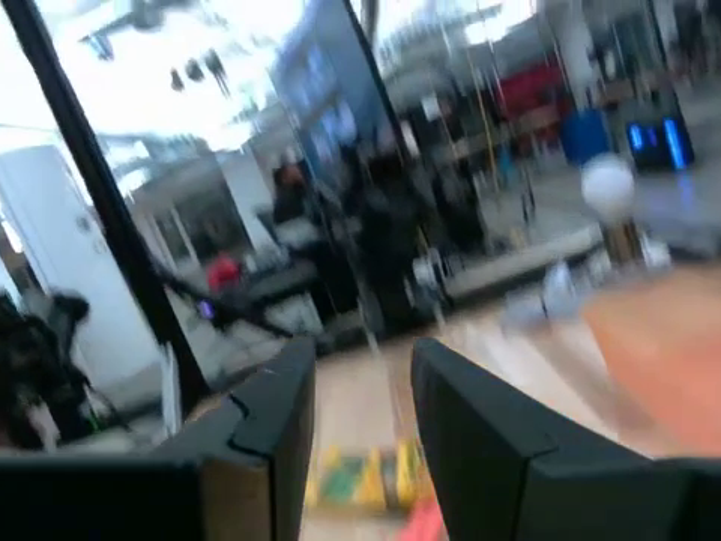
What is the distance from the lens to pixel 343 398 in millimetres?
618

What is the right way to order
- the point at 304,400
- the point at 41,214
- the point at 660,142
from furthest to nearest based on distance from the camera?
the point at 660,142 > the point at 41,214 > the point at 304,400

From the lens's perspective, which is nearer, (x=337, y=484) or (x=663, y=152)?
(x=337, y=484)

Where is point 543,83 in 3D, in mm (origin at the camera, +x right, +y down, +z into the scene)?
(1729, -1787, 4810)

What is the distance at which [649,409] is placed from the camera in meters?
0.412

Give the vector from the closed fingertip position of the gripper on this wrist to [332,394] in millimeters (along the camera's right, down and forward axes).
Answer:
(-39, 145, 534)

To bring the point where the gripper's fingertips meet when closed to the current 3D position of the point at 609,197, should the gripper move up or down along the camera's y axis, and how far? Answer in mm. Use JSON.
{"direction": "up", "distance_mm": 114}

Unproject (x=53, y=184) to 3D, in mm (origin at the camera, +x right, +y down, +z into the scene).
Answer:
(-2521, -710, 3769)

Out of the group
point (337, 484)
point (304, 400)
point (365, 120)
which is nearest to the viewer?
point (304, 400)

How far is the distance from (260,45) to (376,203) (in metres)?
4.417

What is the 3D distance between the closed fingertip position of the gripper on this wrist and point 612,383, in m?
0.431

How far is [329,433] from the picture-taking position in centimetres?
54.7

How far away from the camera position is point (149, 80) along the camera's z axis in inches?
169.17

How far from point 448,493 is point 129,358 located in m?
4.466

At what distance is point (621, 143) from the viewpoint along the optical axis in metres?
4.870

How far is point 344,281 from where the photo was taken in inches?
50.24

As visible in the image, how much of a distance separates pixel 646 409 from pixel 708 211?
11.310 feet

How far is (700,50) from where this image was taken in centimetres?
459.0

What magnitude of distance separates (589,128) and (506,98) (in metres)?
0.838

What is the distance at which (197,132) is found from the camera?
4.556 metres

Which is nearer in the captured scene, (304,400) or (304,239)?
(304,400)

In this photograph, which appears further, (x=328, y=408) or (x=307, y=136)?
(x=307, y=136)

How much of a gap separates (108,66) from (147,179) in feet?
3.462

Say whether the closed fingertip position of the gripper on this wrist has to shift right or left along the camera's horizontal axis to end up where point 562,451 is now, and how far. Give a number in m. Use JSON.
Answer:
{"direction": "right", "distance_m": 0.023}

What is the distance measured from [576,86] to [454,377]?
541.8 centimetres

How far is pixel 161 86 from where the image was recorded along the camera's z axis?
4343 millimetres

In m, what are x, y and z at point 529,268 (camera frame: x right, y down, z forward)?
(0.271, -0.004, 0.817)
